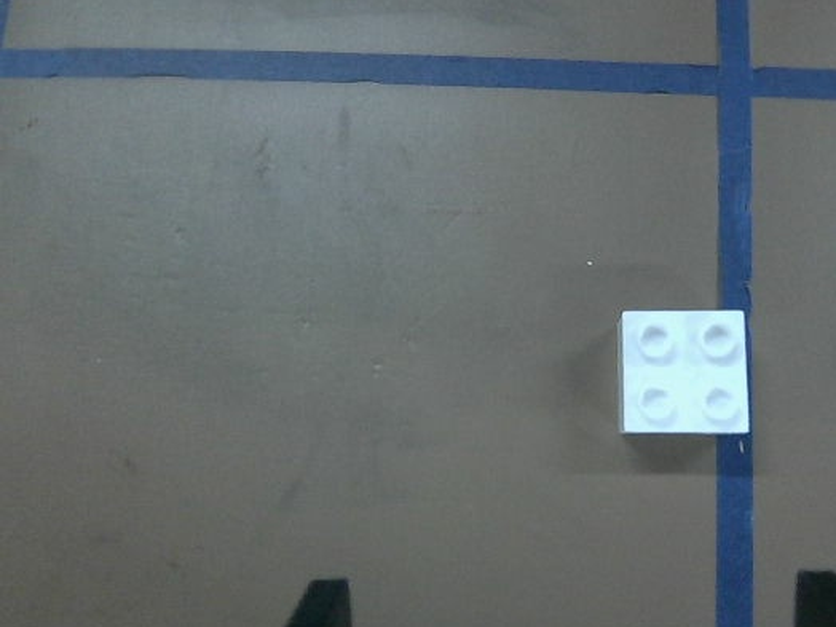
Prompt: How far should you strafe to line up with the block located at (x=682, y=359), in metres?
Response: It's 0.032 metres right.

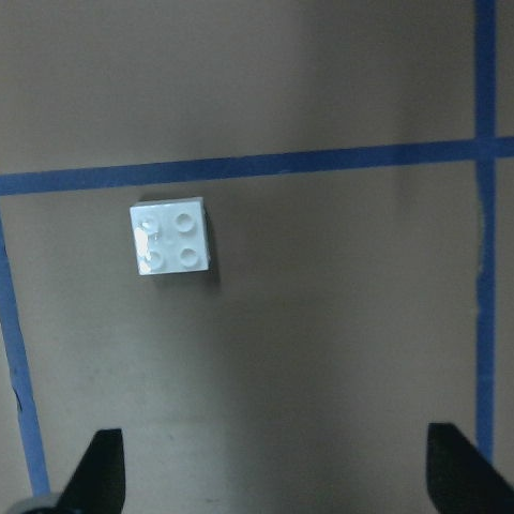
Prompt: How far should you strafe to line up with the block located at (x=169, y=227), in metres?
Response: It's 0.043 metres left.

